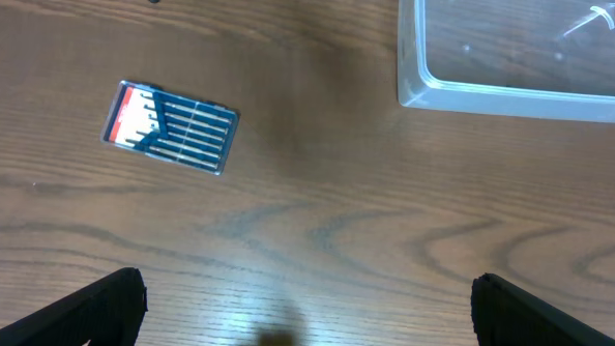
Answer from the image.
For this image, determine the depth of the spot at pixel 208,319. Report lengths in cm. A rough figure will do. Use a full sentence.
From where the picture was taken, the spot at pixel 208,319 is about 35 cm away.
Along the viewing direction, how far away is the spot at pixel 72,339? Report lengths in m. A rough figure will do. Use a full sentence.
In camera coordinates, the spot at pixel 72,339 has a depth of 0.07 m.
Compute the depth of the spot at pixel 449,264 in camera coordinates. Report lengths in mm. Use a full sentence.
The spot at pixel 449,264 appears at a camera distance of 370 mm.
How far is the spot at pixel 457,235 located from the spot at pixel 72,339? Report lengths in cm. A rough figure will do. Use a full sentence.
Measured in 3D, the distance from the spot at pixel 457,235 to the spot at pixel 72,339 is 37 cm.
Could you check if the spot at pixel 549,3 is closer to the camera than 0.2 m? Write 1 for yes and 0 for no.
0
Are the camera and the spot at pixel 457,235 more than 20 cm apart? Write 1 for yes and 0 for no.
1
